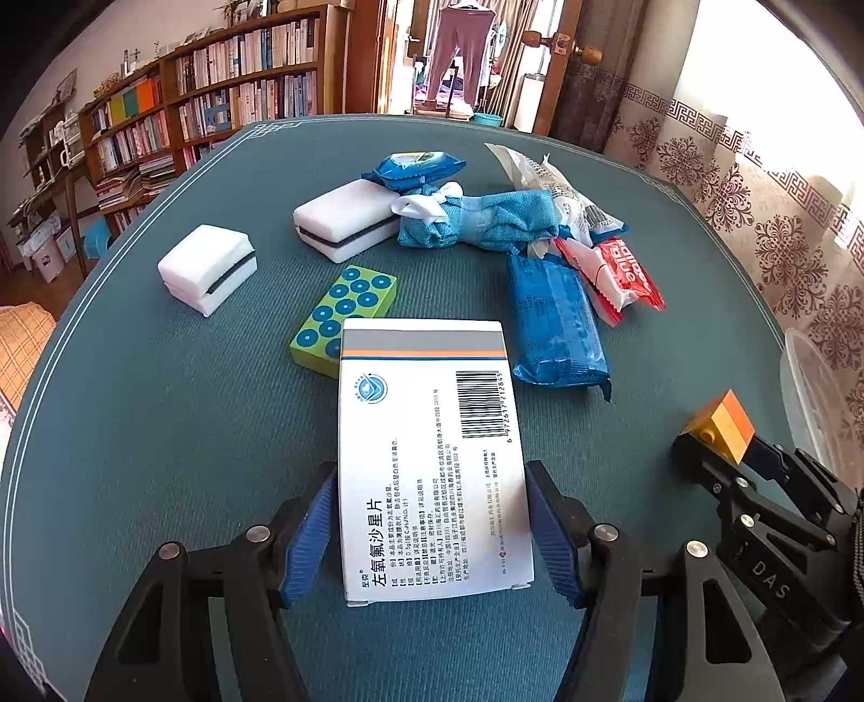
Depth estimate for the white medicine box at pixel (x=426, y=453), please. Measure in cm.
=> It's about 10.7 cm away.
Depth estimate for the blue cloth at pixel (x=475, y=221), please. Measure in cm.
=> It's about 18.7 cm away.
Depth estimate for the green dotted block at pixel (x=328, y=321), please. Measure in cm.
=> It's about 14.6 cm away.
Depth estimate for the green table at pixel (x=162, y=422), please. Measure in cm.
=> It's about 12.3 cm away.
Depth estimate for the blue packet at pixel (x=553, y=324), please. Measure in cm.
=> It's about 15.3 cm away.
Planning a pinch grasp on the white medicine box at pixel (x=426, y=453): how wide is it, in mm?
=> Around 62 mm, I'd say.
